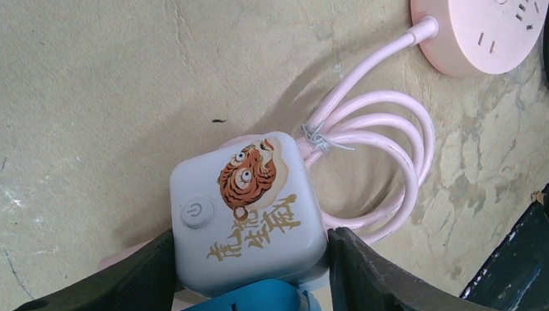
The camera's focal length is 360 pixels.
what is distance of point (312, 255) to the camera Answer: 121 mm
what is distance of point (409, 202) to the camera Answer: 207 mm
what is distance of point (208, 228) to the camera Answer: 131 mm
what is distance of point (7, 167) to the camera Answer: 158 mm
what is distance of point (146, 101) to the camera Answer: 177 mm
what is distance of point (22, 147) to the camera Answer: 159 mm
